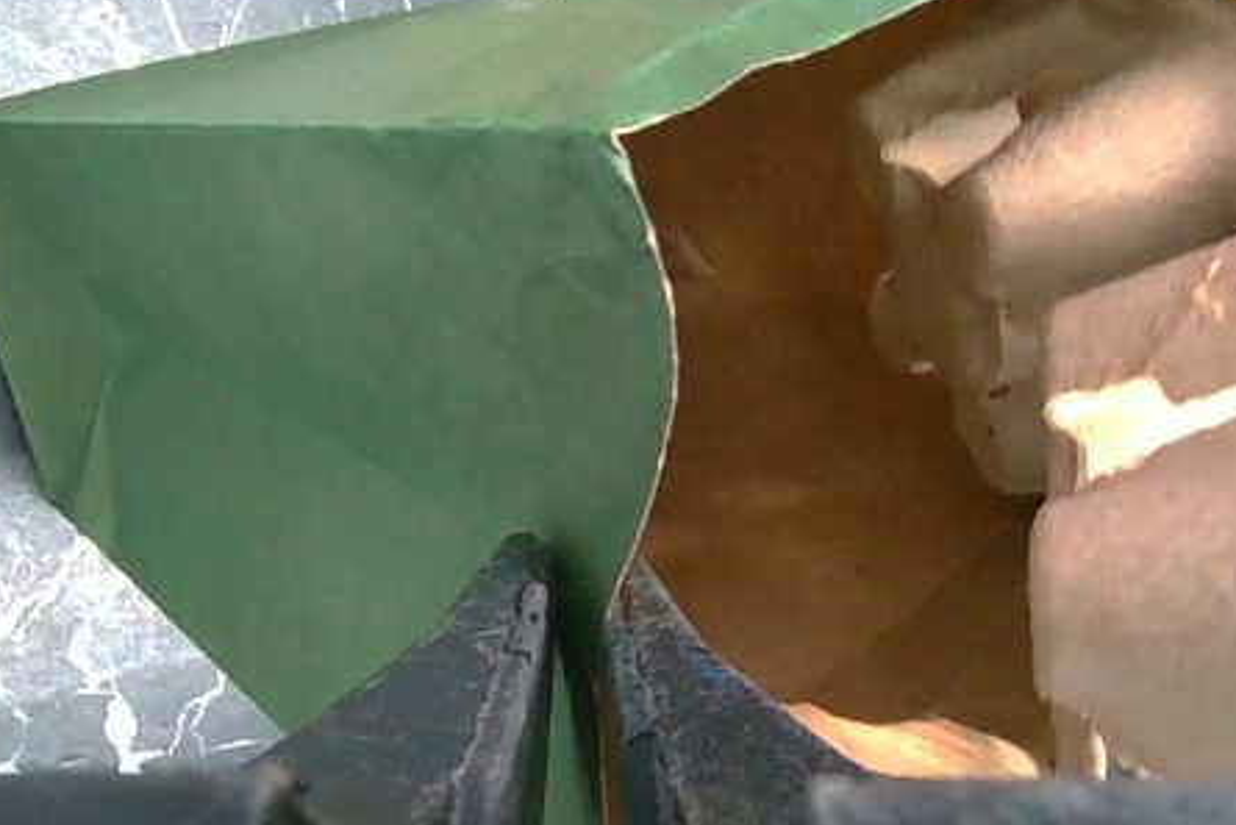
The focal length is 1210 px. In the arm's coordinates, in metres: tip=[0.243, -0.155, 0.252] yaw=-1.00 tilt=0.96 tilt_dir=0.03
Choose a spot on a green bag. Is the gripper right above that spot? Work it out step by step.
Green bag: at (312, 256)
Going straight down, the gripper lands at: (81, 413)
Offset right in the picture: about -0.020 m (measured parallel to the ground, though from here the point appears right of the landing spot)
Offset up in the picture: about 0.038 m
Picture right, in the arm's axes = (cos(yaw), sin(yaw)) = (cos(-1.00), sin(-1.00)) = (0.540, -0.841)
Picture up, in the arm's axes = (-sin(yaw), cos(yaw)) = (0.841, 0.540)
Move = offset right * picture right + offset up * picture up = -0.020 * (0.540, -0.841) + 0.038 * (0.841, 0.540) = (0.021, 0.037) m
Goal = tip + move = (0.243, -0.155) + (0.021, 0.037) = (0.264, -0.118) m
Length of the move = sqrt(0.021^2 + 0.037^2) = 0.043 m
Lined up (within 0.02 m)? 0.043 >= 0.02, so no
